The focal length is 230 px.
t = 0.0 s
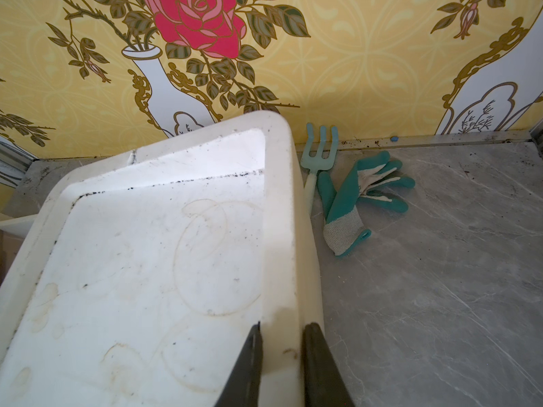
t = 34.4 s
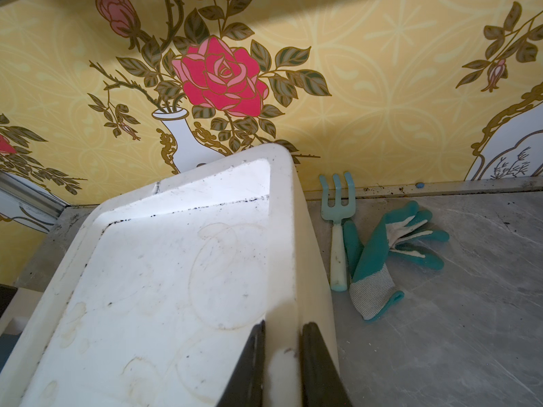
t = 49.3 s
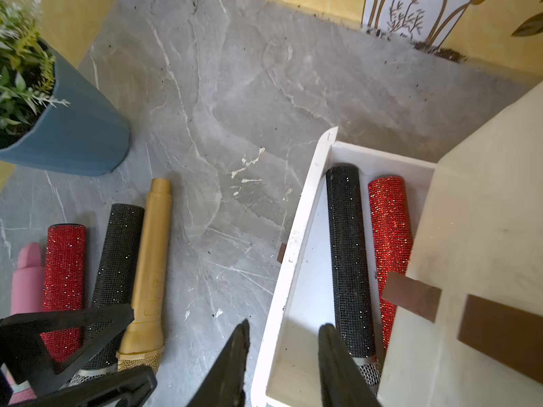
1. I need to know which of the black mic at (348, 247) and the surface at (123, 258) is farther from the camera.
Of the black mic at (348, 247) and the surface at (123, 258), the one with the larger depth is the surface at (123, 258).
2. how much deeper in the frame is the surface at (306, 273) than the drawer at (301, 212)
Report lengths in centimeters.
With the drawer at (301, 212) set to zero depth, the surface at (306, 273) sits at 8.1 centimetres.
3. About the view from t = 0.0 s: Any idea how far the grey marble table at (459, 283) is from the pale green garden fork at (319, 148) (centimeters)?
As the crow flies, the grey marble table at (459, 283) to the pale green garden fork at (319, 148) is 29.9 centimetres.
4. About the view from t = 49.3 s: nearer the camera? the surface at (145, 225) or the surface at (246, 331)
When the surface at (145, 225) and the surface at (246, 331) are compared by distance to the camera, the closer is the surface at (246, 331).
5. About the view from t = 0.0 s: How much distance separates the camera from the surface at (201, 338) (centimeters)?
The distance between the lens and the surface at (201, 338) is 12.3 centimetres.
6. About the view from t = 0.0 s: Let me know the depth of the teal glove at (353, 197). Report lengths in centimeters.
The teal glove at (353, 197) lies at roughly 35.4 centimetres from the camera.
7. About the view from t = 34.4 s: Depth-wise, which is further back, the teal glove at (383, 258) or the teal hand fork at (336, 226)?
Of the teal glove at (383, 258) and the teal hand fork at (336, 226), the one sitting further away is the teal hand fork.
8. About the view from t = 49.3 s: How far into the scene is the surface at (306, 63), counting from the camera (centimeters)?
In camera coordinates, the surface at (306, 63) has a depth of 35.3 centimetres.
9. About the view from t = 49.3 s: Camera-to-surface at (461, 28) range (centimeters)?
Looking through the camera, the surface at (461, 28) is about 30.5 centimetres away.
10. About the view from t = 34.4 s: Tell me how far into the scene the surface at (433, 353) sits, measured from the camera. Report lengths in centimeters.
The depth of the surface at (433, 353) is 28.2 centimetres.
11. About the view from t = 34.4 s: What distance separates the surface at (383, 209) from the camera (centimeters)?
The depth of the surface at (383, 209) is 40.4 centimetres.
